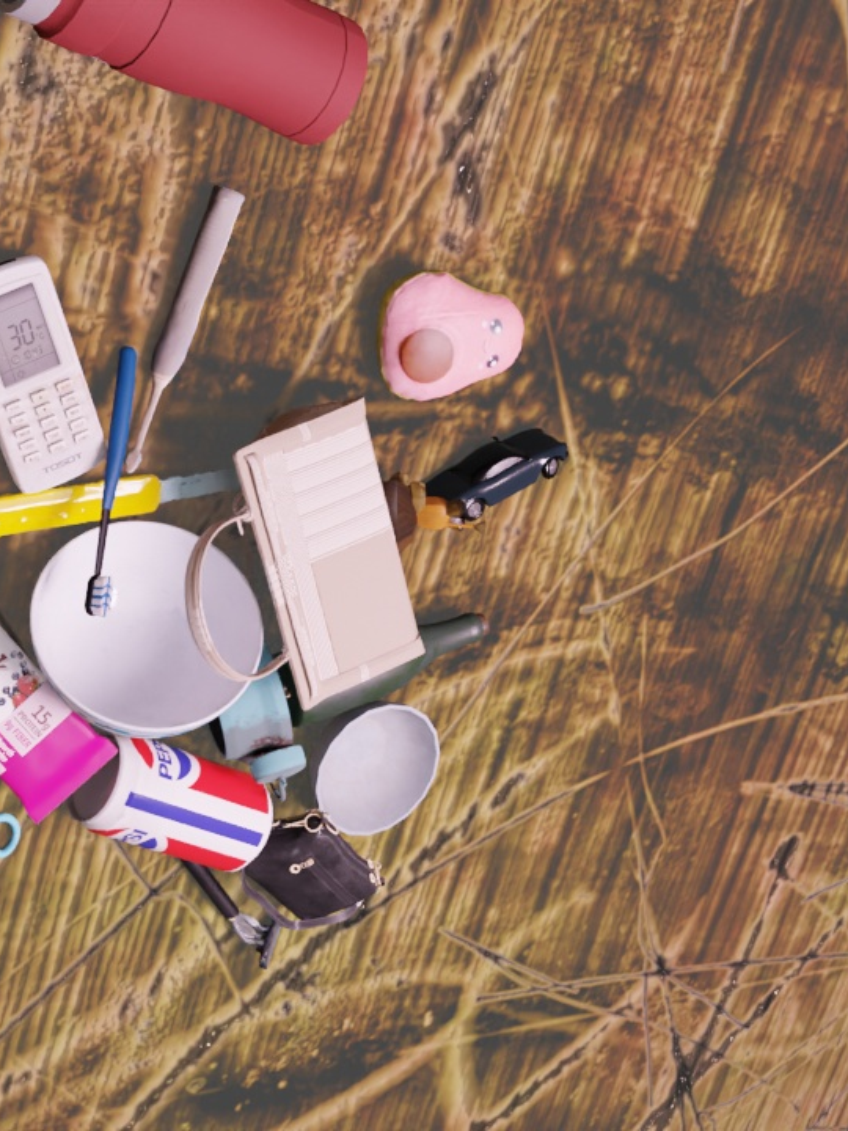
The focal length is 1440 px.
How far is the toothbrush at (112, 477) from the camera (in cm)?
87.6
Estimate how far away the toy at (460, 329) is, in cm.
97.2
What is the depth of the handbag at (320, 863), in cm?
105.3
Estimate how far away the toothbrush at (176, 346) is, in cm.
89.2
